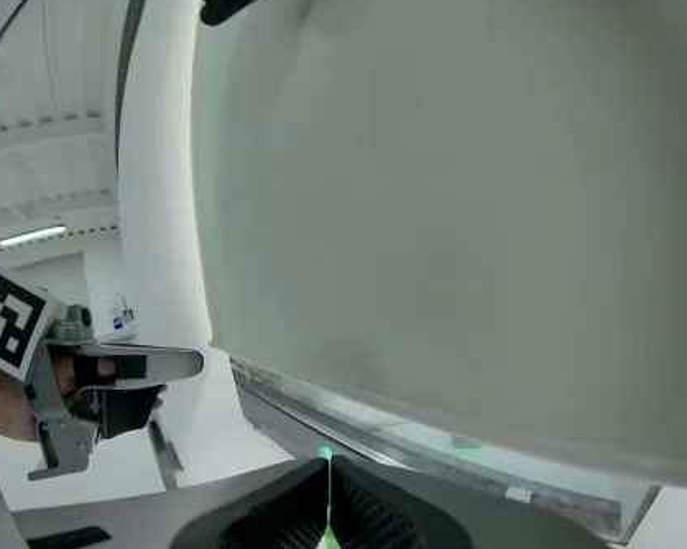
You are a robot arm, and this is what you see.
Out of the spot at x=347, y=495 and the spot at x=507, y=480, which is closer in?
the spot at x=347, y=495
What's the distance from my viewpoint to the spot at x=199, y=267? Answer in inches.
23.3in
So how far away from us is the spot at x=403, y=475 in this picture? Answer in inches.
2.7in
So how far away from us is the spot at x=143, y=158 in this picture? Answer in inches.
20.8in
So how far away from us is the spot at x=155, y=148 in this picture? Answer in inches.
21.5in
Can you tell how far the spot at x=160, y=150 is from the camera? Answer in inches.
21.7in
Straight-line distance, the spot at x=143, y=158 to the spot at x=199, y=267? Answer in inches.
12.9in
